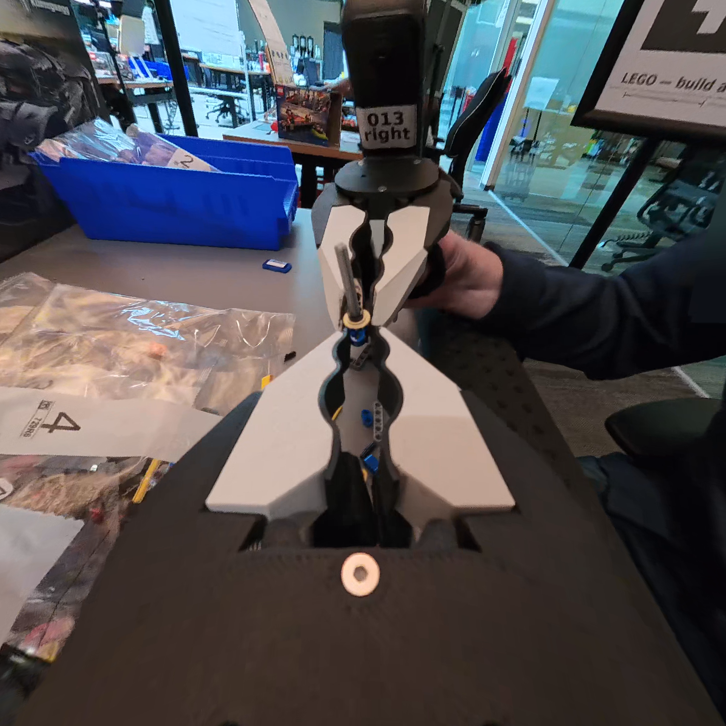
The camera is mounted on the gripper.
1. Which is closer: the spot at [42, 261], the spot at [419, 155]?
the spot at [419, 155]
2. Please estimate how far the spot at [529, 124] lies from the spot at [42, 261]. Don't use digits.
four thousand eight hundred sixty-seven millimetres
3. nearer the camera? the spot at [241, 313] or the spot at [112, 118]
the spot at [241, 313]
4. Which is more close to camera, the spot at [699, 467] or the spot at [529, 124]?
the spot at [699, 467]
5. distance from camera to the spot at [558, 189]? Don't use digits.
three thousand seven hundred ninety-three millimetres
